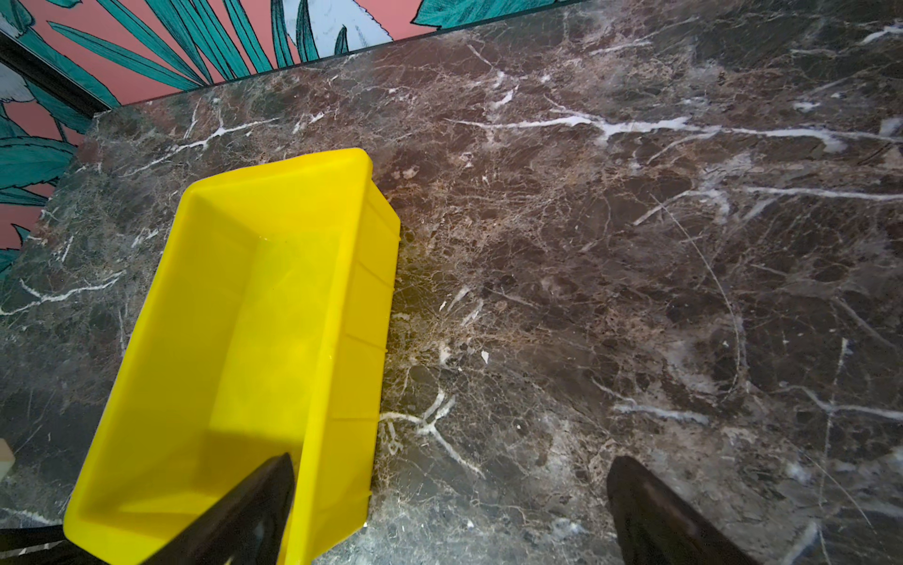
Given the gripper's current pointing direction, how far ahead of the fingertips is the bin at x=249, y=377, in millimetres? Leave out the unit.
149
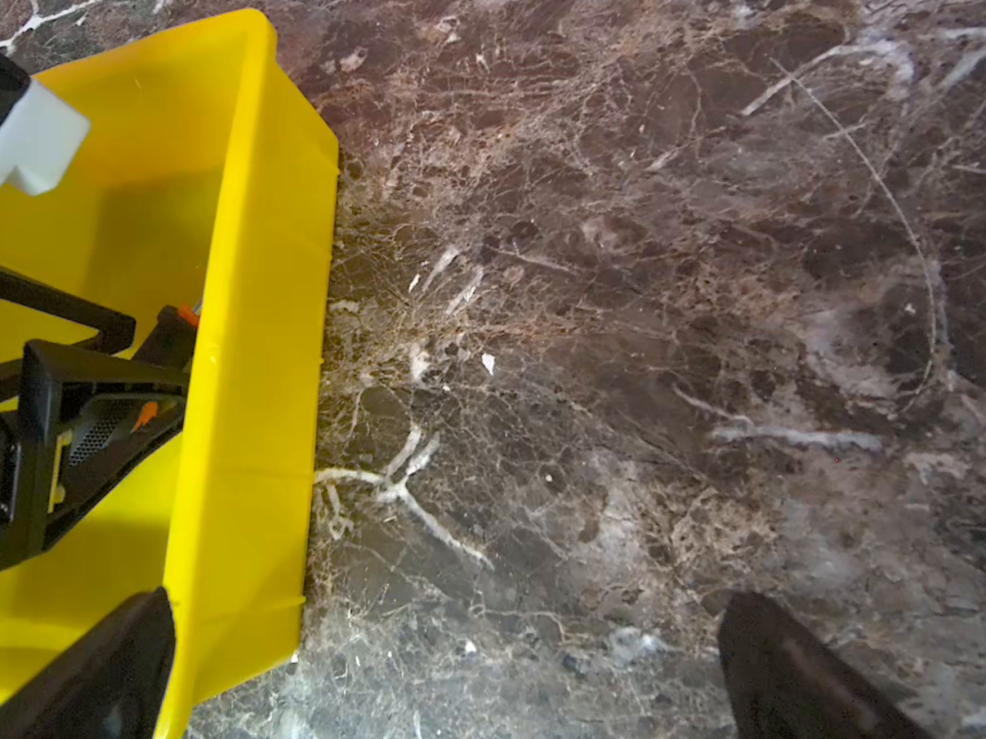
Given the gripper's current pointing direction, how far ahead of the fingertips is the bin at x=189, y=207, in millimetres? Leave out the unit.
224
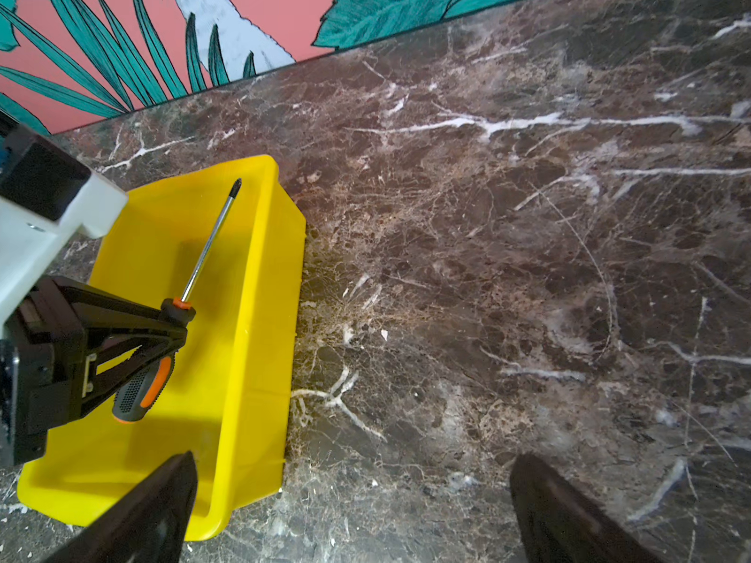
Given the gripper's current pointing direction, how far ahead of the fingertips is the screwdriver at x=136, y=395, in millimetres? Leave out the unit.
110
